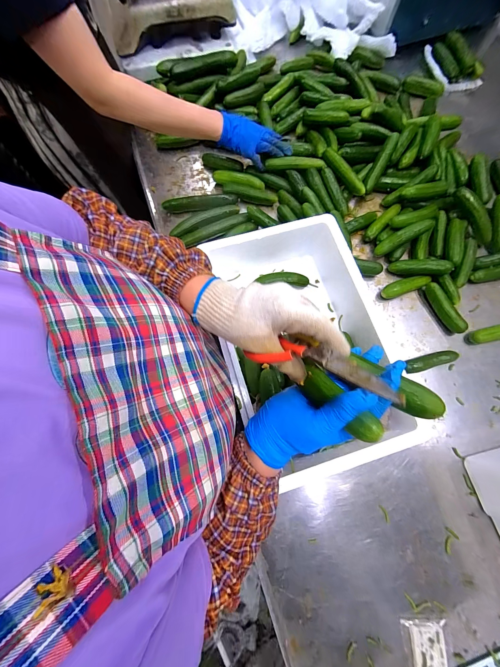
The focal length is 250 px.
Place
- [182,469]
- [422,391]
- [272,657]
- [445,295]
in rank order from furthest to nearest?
[272,657] > [445,295] > [422,391] > [182,469]

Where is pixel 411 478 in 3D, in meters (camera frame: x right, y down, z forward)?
(0.300, 0.269, 0.455)

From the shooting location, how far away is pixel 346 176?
1.867 feet

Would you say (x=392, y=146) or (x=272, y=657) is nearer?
(x=392, y=146)

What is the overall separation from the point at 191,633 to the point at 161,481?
155mm

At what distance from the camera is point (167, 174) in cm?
63.5

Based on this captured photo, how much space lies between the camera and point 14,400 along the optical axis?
139mm

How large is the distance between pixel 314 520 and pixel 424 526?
195mm

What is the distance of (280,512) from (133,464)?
0.376m

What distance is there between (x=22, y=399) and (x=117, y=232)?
8.99 inches

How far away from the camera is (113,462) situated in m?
0.166

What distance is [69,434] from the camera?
0.154 m

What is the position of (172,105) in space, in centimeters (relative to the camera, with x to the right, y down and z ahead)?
(-15.3, -45.2, 48.6)

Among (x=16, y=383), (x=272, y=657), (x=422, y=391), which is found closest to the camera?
(x=16, y=383)

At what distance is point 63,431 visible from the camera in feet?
0.500

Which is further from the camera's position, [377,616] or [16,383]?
[377,616]

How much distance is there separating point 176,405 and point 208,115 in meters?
0.597

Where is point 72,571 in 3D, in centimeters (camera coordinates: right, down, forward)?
(-9.4, 12.6, 13.0)

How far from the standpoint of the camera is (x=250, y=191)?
58.3 cm

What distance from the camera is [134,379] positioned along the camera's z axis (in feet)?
0.660

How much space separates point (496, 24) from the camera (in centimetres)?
72.0

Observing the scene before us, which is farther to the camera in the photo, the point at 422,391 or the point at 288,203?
the point at 288,203

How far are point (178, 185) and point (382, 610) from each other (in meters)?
0.950
